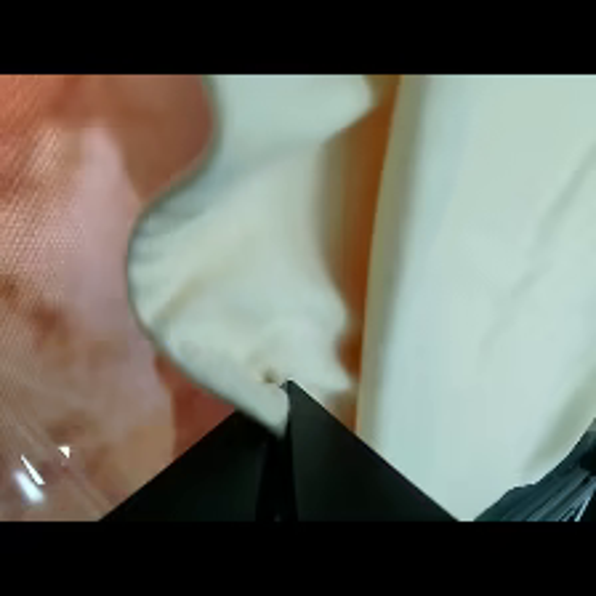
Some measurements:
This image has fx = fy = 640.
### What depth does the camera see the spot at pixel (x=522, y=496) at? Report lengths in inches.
22 inches

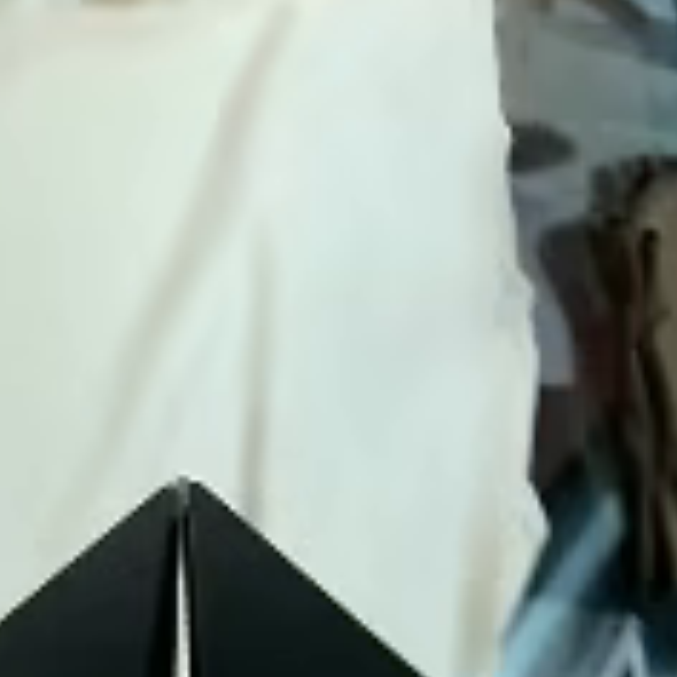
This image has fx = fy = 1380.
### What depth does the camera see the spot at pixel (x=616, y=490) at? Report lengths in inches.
40 inches

